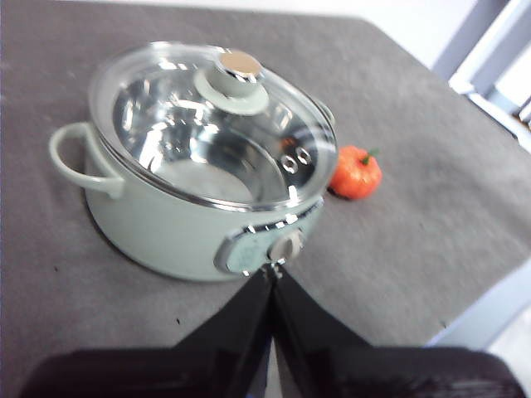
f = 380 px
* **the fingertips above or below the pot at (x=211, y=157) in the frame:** below
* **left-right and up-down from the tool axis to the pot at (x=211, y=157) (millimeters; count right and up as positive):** (-79, -50)
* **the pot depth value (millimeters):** 495
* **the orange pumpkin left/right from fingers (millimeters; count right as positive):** 119
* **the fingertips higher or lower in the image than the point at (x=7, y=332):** higher
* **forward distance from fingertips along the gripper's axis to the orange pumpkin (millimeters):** 387
